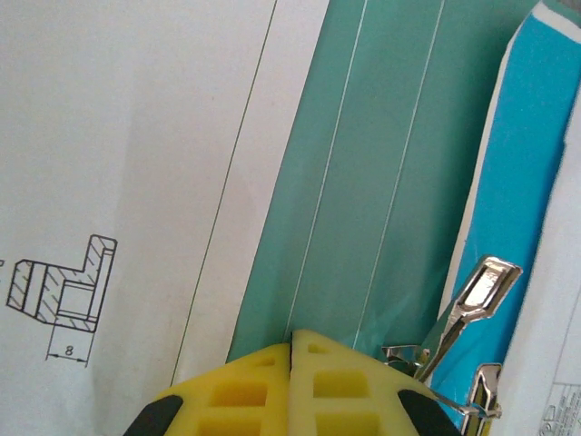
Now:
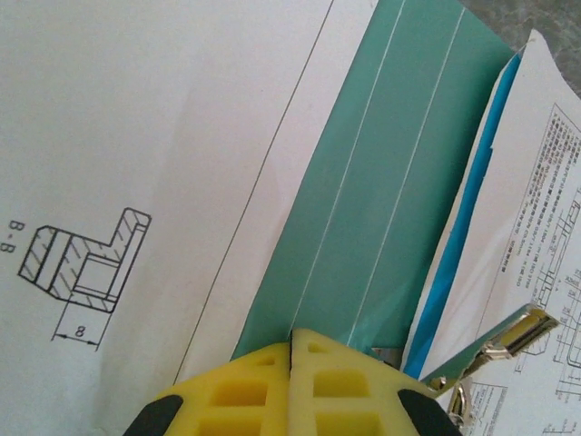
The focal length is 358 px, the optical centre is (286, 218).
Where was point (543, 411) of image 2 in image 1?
out of view
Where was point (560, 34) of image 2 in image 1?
out of view
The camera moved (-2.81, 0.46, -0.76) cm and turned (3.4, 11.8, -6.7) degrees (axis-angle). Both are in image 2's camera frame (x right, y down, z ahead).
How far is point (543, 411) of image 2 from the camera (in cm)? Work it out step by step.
Match in image 1: out of view, so can't triangulate
Estimated depth: about 16.1 cm
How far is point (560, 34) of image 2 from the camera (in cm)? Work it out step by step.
Match in image 1: out of view, so can't triangulate
Estimated depth: about 13.4 cm
